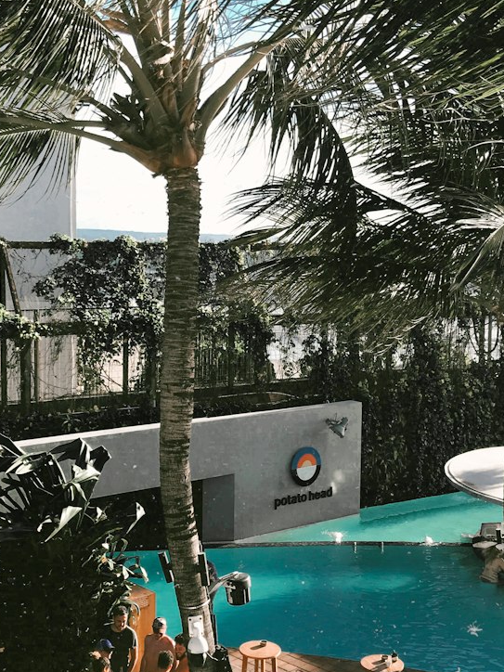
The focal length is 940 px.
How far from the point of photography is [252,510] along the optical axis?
21.8 meters

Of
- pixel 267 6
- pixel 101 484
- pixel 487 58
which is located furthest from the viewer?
pixel 101 484

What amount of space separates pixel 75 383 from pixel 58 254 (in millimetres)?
2845

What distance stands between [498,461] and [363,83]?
16.4 m

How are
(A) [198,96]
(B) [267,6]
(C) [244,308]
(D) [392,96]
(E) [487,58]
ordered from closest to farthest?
(B) [267,6] < (E) [487,58] < (D) [392,96] < (A) [198,96] < (C) [244,308]

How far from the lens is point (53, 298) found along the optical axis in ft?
66.1

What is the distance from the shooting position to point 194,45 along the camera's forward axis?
5.70 meters

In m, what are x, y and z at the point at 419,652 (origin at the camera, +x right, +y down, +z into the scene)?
(2.74, 5.21, 15.44)

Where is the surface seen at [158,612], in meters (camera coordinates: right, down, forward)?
(-1.79, 5.27, 17.72)

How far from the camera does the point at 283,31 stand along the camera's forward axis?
2.31 meters

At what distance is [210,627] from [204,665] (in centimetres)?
42

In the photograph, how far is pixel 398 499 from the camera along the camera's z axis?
25962 mm

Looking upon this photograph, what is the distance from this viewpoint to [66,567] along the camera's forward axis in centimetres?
1065

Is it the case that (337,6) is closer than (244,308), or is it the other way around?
(337,6)

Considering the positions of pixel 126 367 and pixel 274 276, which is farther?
pixel 126 367

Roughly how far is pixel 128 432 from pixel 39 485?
7830mm

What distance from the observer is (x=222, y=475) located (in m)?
21.4

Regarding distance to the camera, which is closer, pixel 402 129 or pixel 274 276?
pixel 402 129

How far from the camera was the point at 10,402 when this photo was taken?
1908 cm

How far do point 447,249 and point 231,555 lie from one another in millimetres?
12044

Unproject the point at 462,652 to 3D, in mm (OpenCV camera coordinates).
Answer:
(3476, 5242, 15556)

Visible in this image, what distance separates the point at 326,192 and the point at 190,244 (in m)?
3.64

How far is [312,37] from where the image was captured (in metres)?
2.22
